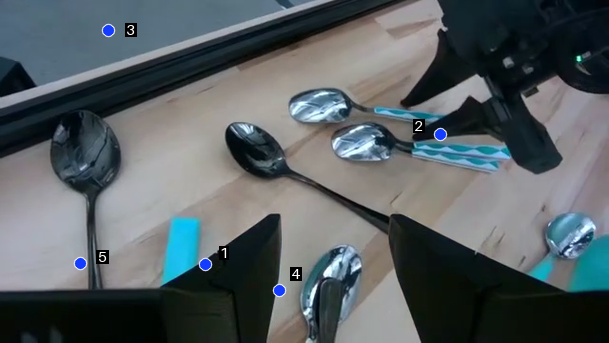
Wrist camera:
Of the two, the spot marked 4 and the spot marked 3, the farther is the spot marked 3.
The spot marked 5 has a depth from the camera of 18.5 centimeters.
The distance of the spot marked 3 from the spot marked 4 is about 145.9 centimeters.
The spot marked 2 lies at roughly 29.0 centimeters from the camera.
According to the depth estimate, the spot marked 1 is 6.9 centimeters from the camera.
